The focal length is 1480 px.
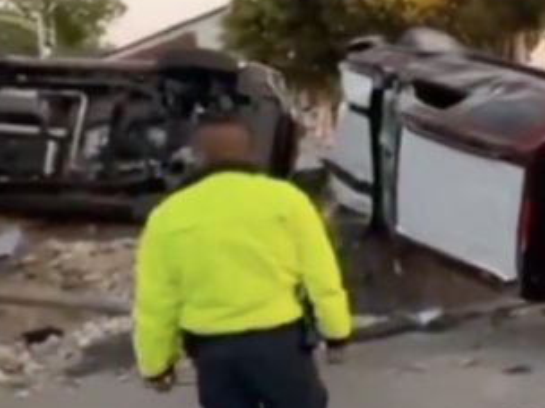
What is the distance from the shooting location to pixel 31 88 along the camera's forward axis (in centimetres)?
1453

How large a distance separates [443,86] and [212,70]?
4600 mm

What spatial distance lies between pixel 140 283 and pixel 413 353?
5.32 meters

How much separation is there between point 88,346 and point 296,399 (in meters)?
6.49

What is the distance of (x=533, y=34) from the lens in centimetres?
3447

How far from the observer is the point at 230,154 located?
436 cm

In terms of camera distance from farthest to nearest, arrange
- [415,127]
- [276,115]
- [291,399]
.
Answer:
[276,115]
[415,127]
[291,399]

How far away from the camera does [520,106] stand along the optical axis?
8.65 metres

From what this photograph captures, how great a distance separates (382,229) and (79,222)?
4.96 metres

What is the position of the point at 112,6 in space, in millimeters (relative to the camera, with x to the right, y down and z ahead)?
(-8199, -10184, 77176)

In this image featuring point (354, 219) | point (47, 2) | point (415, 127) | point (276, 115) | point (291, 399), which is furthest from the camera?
point (47, 2)

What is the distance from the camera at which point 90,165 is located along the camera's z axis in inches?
570

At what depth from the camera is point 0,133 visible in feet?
48.1

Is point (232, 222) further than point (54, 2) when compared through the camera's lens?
No

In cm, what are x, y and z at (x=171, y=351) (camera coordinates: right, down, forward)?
(-30, 44, 443)

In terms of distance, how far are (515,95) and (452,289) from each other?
2.75m

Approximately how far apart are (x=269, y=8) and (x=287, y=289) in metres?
33.8

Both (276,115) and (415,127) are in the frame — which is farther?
(276,115)

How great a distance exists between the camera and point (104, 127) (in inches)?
567

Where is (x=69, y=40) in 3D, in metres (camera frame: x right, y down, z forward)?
(-9.59, -7.78, 71.37)

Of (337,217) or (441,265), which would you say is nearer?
(441,265)

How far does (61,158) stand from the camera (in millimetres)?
14516

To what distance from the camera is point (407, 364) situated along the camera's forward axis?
9.13 meters
